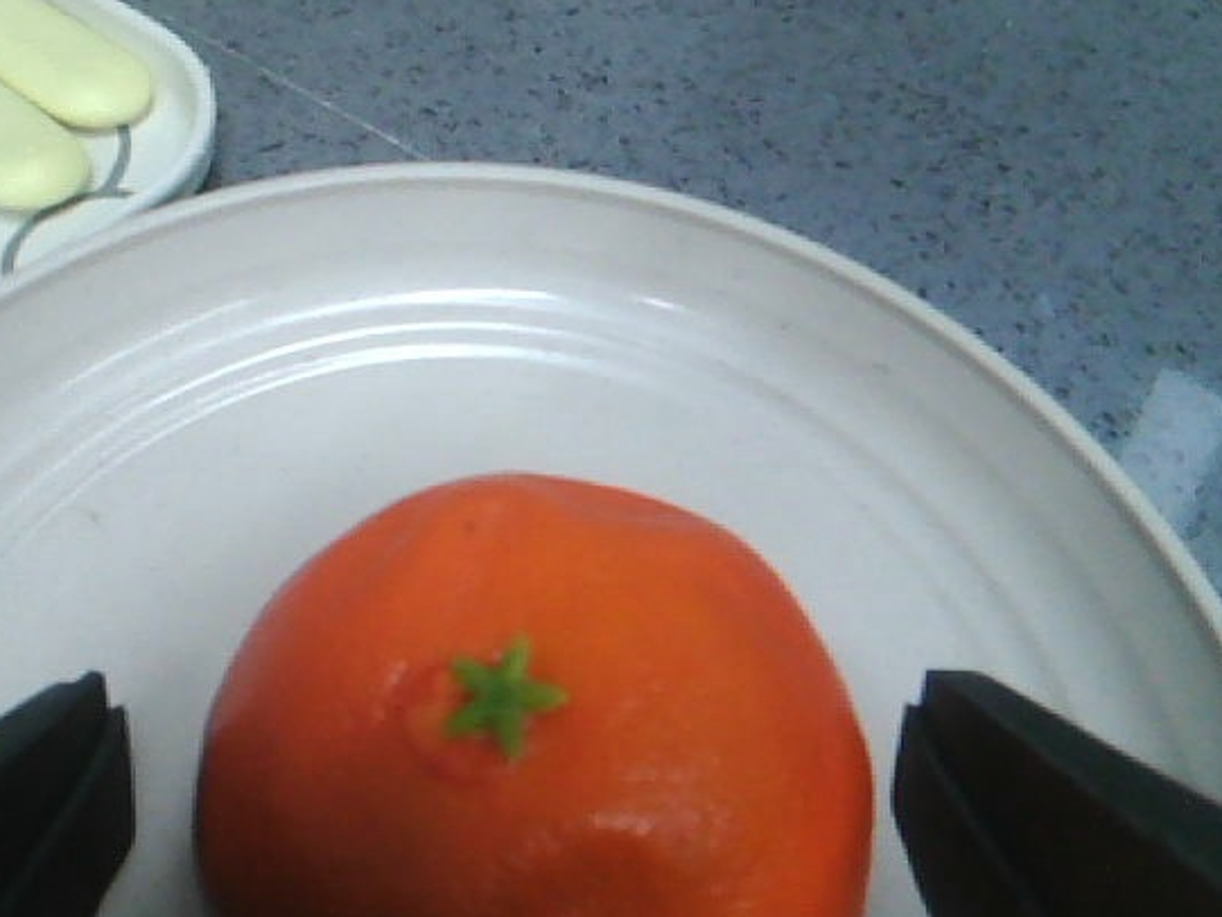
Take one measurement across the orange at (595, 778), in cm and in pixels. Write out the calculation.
True size: about 6.2 cm
Edge pixels: (202, 778), (868, 778)
Size in the image = 868 - 202 = 666 px
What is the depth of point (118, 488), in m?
0.165
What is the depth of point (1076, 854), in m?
0.076
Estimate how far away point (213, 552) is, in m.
0.163
